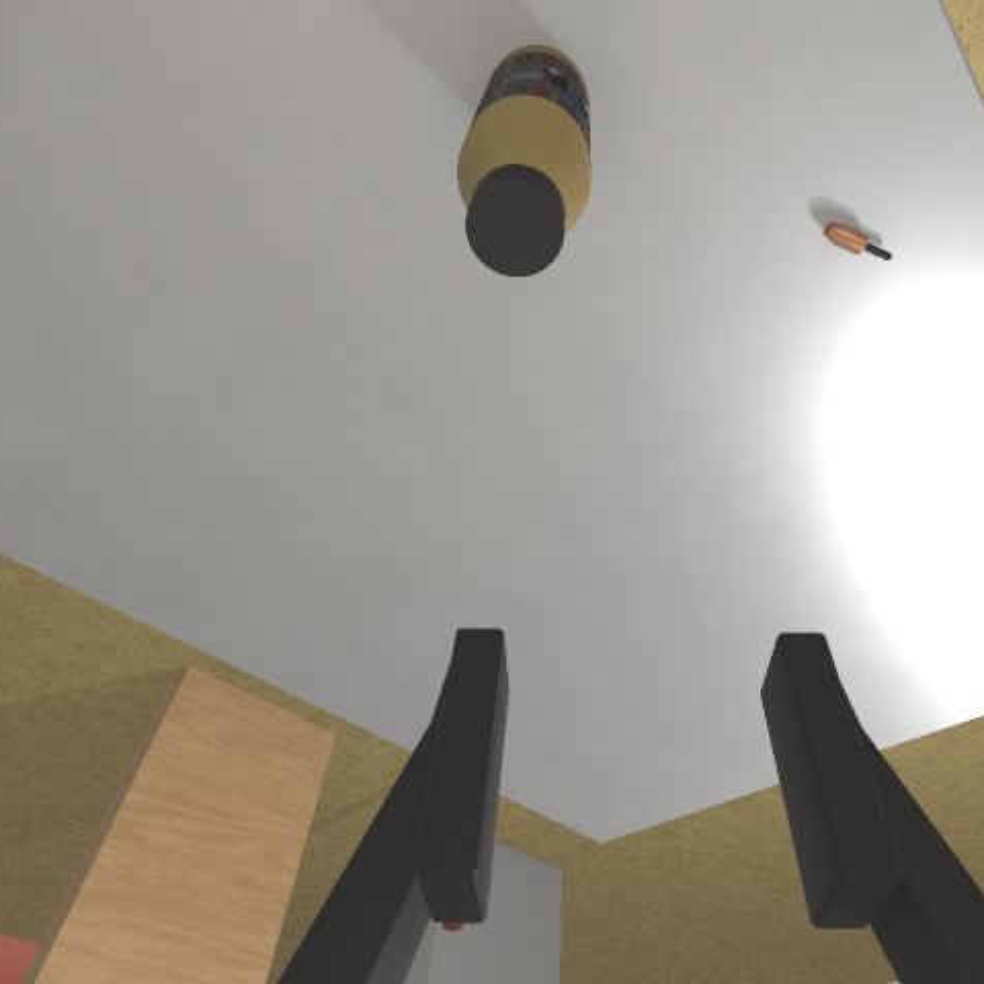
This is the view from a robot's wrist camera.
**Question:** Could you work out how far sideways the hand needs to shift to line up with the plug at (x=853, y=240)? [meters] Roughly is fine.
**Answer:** Something like 0.13 m right.

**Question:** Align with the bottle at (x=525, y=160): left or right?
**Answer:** Left, I think.

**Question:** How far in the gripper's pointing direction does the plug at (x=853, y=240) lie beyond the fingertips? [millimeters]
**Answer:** Roughly 281 mm.

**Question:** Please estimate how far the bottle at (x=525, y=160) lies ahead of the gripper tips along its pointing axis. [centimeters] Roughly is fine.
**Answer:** Around 16 cm to go.

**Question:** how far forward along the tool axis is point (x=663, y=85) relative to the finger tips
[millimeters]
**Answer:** Roughly 288 mm.

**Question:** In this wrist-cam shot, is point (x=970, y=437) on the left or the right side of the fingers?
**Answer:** My answer: right.

